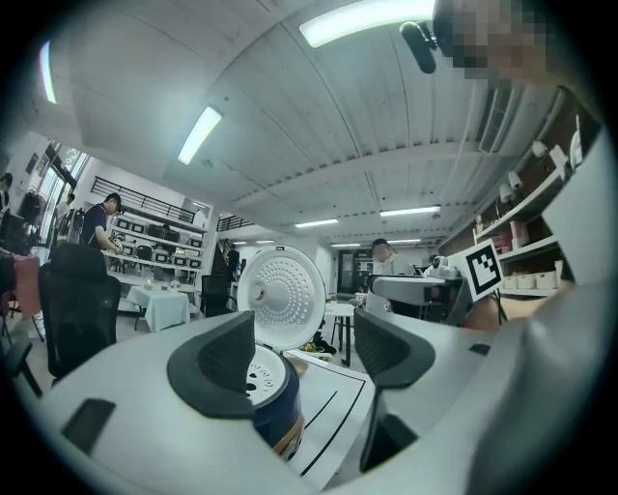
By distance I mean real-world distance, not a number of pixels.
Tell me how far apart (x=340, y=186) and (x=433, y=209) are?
1852 mm

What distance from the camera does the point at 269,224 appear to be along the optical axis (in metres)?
4.598

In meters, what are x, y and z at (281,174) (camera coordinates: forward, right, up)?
(2.424, -0.468, 1.196)

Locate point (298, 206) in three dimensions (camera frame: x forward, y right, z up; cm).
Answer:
(359.1, -22.8, 89.5)

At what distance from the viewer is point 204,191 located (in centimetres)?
290.5

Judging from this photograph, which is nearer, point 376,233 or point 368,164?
point 368,164

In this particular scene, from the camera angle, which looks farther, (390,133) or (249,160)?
(249,160)

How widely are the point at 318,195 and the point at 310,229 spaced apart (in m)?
2.011

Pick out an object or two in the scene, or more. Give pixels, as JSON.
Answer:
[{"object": "lid", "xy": [281, 298]}, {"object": "cooker", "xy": [274, 407]}]

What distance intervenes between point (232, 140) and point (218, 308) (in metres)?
2.501

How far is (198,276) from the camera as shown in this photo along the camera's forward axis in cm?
265.8

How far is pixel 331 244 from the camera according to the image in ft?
18.041

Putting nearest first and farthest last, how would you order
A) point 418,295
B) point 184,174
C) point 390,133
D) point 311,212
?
point 418,295, point 390,133, point 184,174, point 311,212

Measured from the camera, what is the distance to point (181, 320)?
5.008 ft

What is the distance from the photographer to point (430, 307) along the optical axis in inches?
5.99

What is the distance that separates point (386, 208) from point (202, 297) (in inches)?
162.38

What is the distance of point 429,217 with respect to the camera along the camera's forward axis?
325.7 centimetres

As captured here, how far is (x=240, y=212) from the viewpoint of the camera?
12.276 feet
